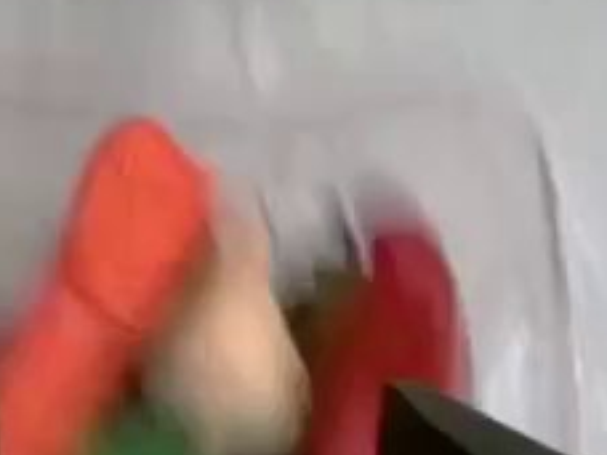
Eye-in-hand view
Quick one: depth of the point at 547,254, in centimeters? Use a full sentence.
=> The distance between the lens and the point at 547,254 is 32.8 cm.
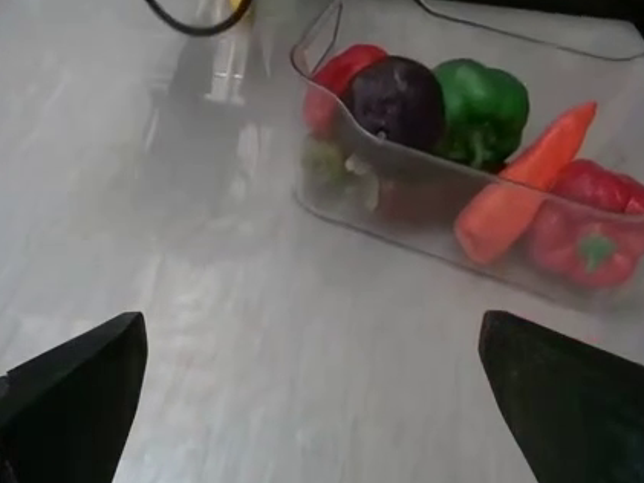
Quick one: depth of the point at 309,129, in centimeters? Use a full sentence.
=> The distance between the lens and the point at 309,129 is 31.0 cm.
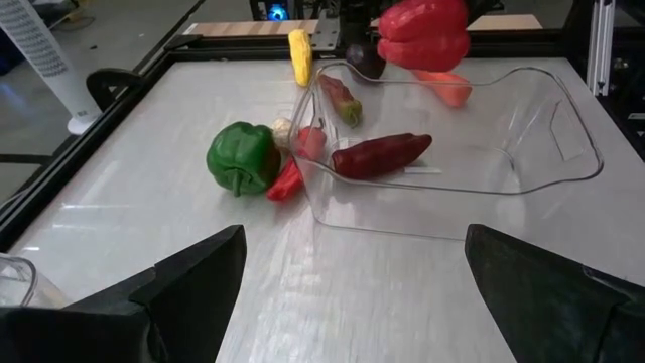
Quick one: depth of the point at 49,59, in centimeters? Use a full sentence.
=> The distance between the lens and the point at 49,59 is 167.9 cm.
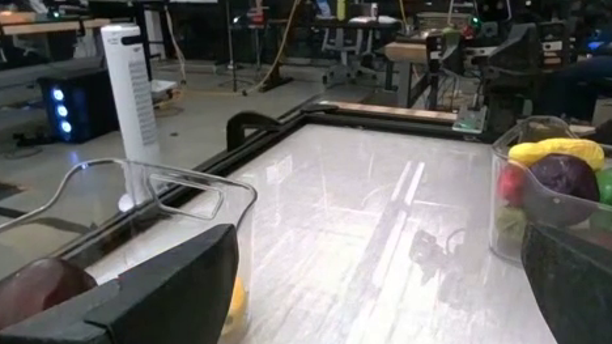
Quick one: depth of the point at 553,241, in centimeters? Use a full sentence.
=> The distance between the lens and the point at 553,241 is 8.9 cm.
